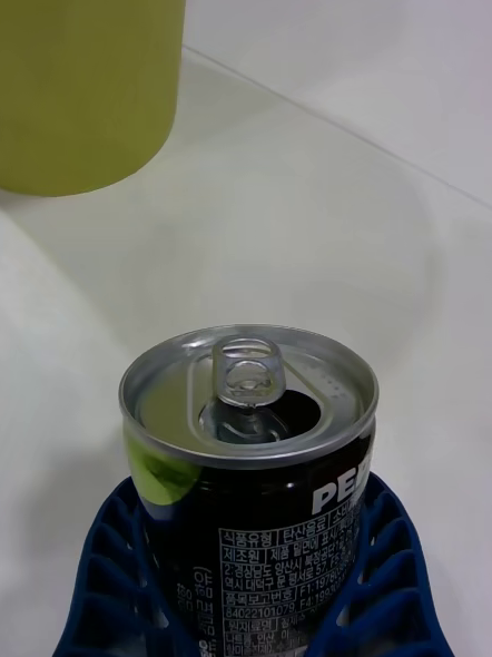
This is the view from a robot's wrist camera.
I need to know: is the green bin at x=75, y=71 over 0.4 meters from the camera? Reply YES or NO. NO
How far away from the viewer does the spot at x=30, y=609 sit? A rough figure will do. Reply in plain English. From where the picture was taken, the spot at x=30, y=609 is about 0.19 meters away.
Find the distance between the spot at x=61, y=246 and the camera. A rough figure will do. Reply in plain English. The distance from the camera to the spot at x=61, y=246 is 0.26 meters.
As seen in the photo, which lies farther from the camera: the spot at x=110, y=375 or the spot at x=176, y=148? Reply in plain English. Between the spot at x=176, y=148 and the spot at x=110, y=375, the one that lies farther from the camera is the spot at x=176, y=148.
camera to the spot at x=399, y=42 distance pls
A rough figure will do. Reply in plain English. Judging by eye, the spot at x=399, y=42 is 0.36 meters from the camera.
